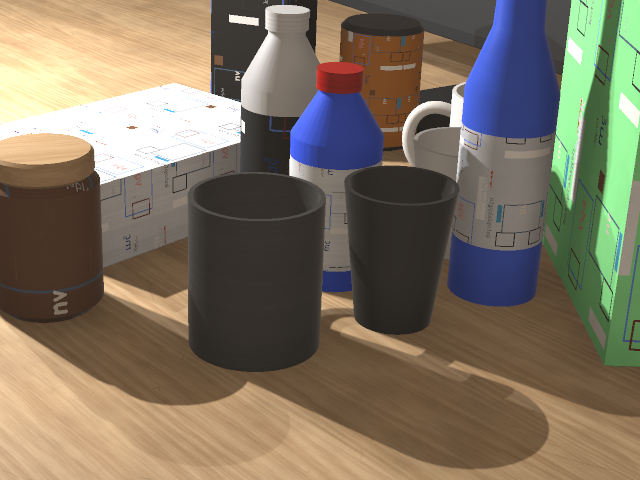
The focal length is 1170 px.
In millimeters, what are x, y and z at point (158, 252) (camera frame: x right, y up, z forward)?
(-114, -9, 821)

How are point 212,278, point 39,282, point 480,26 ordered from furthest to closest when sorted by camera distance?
1. point 480,26
2. point 39,282
3. point 212,278

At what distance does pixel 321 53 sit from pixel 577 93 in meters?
0.64

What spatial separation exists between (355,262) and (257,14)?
347 mm

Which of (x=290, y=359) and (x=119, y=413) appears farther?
(x=290, y=359)

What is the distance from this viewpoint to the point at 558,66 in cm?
103.3

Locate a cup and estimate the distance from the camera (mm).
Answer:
(397,244), 688 mm

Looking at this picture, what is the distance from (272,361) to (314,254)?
66 mm

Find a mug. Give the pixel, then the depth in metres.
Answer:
(255, 270), 0.645 metres

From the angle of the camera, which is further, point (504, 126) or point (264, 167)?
point (264, 167)

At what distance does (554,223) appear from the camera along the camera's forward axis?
0.83 metres

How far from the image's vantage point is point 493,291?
0.76 meters

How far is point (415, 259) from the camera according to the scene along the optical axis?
0.69 meters

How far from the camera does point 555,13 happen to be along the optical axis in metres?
1.02

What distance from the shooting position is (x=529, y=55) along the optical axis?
2.319ft

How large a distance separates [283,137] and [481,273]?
0.541 feet

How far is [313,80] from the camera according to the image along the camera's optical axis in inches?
31.34

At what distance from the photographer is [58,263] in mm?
697

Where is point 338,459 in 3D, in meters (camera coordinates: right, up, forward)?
(0.009, -0.111, 0.591)
